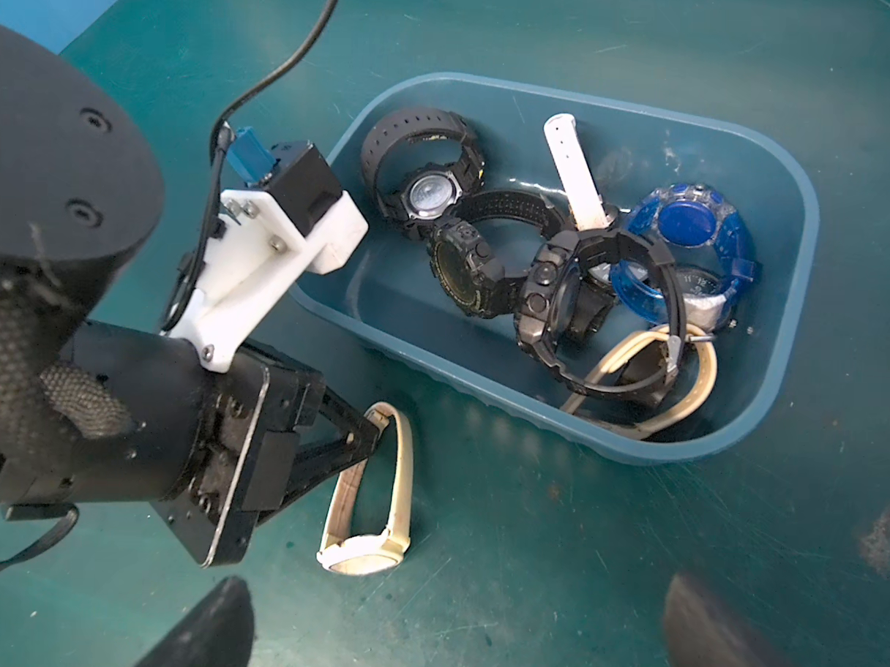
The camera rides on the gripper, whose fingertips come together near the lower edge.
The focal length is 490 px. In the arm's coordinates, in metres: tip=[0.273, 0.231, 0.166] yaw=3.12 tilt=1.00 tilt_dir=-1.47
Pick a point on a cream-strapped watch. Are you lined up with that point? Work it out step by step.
Cream-strapped watch: pixel (366, 553)
Where the gripper would land if it went straight down: (510, 636)
Error right in the image ≈ -0.067 m
Error up in the image ≈ 0.033 m
Image right, in the arm's axes = (cos(yaw), sin(yaw)) = (cos(3.12), sin(3.12)) = (-1.000, 0.022)
Image up, in the arm's axes = (-sin(yaw), cos(yaw)) = (-0.022, -1.000)
Move = error right × image right + error up × image up = -0.067 × (-1.000, 0.022) + 0.033 × (-0.022, -1.000) = (0.066, -0.034) m
Target = tip + move = (0.273, 0.231) + (0.066, -0.034) = (0.339, 0.197) m
Length of the move = √(0.066² + (-0.034)²) = 0.074 m
Lined up (within 0.02 m)? 0.074 ≥ 0.02, so no
